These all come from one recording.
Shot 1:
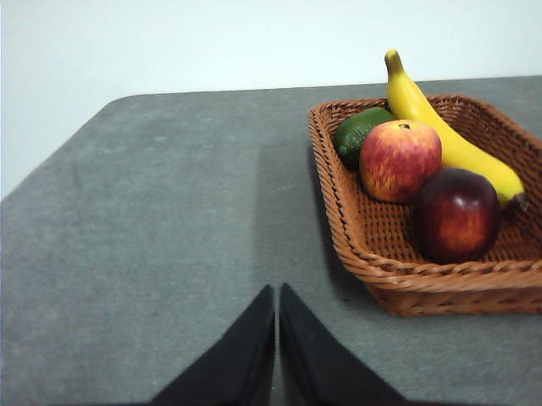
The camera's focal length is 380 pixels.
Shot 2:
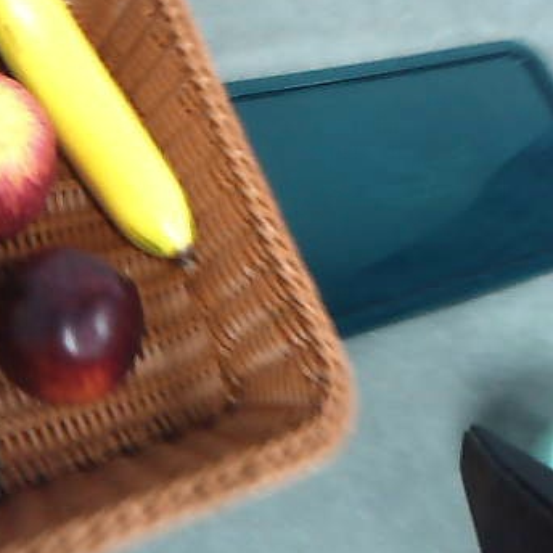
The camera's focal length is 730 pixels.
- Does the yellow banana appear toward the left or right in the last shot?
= left
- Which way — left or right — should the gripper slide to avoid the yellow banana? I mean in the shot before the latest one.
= left
